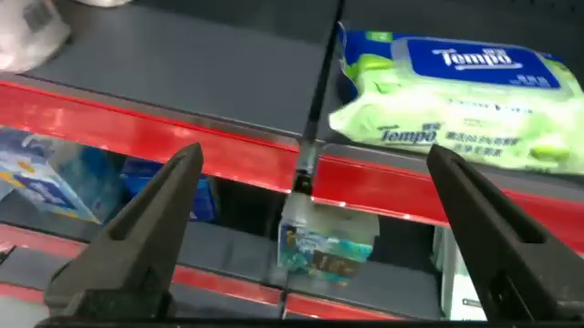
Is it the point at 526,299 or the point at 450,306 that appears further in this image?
the point at 450,306

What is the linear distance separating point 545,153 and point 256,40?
263 millimetres

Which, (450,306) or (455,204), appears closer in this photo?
(455,204)

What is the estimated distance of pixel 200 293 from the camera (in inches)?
22.98

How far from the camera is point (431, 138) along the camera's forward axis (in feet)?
0.70

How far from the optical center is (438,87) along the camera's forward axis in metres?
0.20

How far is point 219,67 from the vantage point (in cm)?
27.8

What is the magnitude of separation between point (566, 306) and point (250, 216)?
0.61 metres

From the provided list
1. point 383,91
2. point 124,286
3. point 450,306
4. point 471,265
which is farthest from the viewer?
point 450,306

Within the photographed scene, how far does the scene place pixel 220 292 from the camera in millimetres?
587

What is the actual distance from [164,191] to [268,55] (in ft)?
0.76

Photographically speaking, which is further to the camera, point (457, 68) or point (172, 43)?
point (172, 43)

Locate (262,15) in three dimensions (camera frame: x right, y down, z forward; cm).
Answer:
(-3.5, -16.8, 33.8)

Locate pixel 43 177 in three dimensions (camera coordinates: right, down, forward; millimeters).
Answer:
(-429, 21, 512)

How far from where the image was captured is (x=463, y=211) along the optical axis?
0.10 metres

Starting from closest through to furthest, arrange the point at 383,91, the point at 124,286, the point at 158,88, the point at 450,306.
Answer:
the point at 124,286 → the point at 383,91 → the point at 158,88 → the point at 450,306

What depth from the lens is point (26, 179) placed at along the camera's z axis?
532mm

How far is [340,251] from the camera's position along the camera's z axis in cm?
44.6

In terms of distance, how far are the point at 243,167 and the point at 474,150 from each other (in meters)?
0.17

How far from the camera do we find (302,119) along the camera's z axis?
0.803 feet

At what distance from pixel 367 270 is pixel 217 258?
0.975 feet

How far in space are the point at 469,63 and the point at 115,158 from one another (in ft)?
2.03

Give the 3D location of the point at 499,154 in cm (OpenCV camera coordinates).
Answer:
(14.7, -0.7, 21.5)
